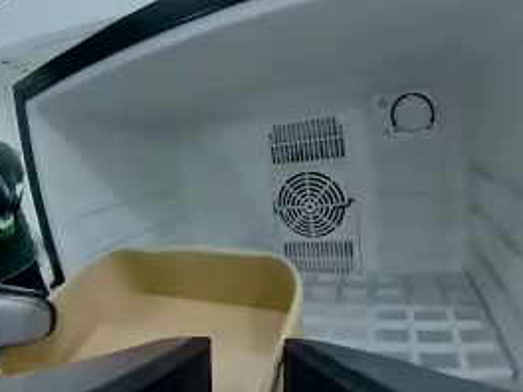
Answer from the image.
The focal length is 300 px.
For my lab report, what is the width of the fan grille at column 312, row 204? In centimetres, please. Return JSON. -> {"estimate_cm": 8.3}
